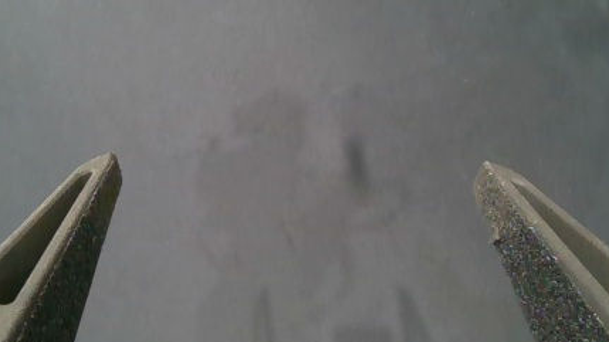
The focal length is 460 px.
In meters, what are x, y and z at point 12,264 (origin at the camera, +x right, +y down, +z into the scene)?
(-0.054, 0.017, 0.080)

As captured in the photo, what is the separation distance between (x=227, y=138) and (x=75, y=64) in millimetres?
175

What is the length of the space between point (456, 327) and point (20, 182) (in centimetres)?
38.4

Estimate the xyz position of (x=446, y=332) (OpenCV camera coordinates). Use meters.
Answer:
(0.101, 0.116, 0.336)

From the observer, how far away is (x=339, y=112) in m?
0.393

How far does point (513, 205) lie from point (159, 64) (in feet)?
1.232

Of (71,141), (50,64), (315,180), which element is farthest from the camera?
(50,64)

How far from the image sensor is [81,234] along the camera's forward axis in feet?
0.302

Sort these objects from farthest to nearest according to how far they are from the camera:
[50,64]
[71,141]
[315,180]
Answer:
[50,64]
[71,141]
[315,180]

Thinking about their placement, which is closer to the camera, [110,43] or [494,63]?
[494,63]

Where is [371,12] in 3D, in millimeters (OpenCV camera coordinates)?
(58, -141, 420)

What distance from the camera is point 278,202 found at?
374mm

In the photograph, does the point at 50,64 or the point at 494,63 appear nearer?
the point at 494,63

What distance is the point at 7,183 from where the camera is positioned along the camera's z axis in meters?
0.395

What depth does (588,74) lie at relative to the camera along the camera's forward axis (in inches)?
15.23

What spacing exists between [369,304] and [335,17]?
24.9cm

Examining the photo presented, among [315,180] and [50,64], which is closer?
[315,180]

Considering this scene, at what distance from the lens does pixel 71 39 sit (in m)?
0.437

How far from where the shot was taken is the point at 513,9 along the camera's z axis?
410 millimetres

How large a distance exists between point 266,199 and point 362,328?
124mm

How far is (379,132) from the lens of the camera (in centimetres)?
38.5

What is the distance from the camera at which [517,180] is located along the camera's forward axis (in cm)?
11.7

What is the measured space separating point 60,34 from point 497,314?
18.07 inches
